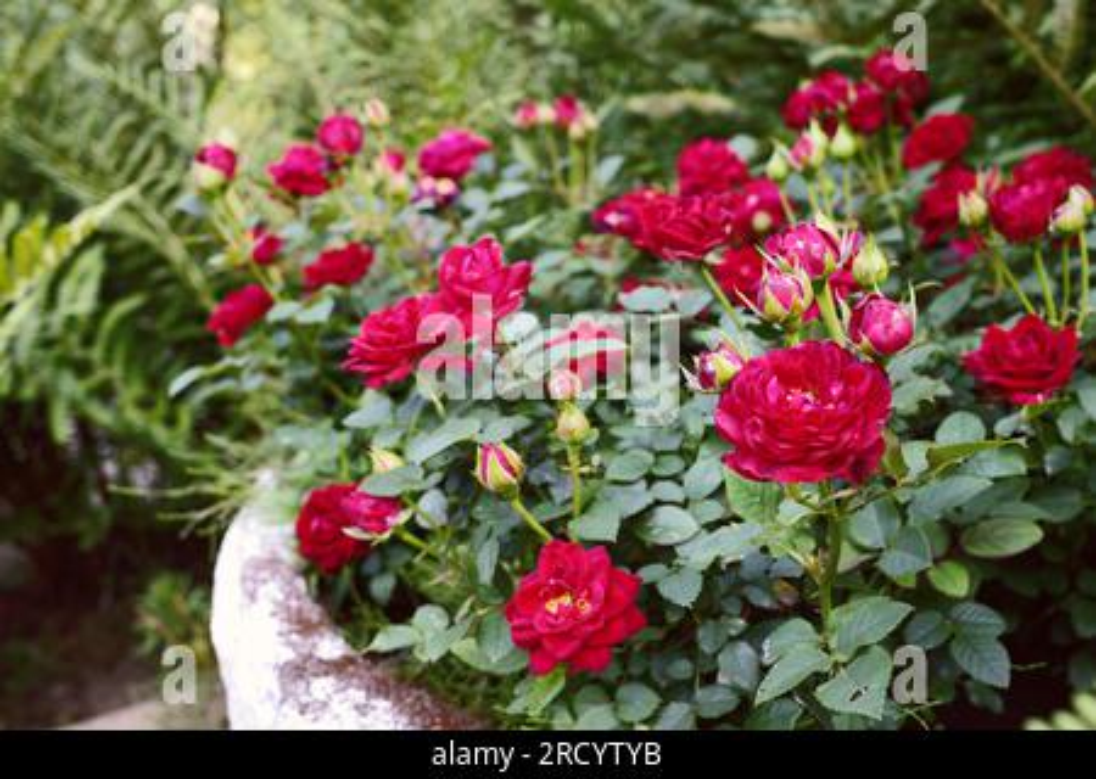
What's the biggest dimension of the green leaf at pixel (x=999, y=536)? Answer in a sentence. In the real world, the longest dimension of the green leaf at pixel (x=999, y=536) is about 3.1 centimeters.
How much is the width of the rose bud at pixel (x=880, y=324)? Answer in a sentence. The rose bud at pixel (x=880, y=324) is approximately 2.0 centimeters in width.
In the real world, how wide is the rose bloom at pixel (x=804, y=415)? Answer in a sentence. The span of the rose bloom at pixel (x=804, y=415) from edge to edge is 5.6 centimeters.
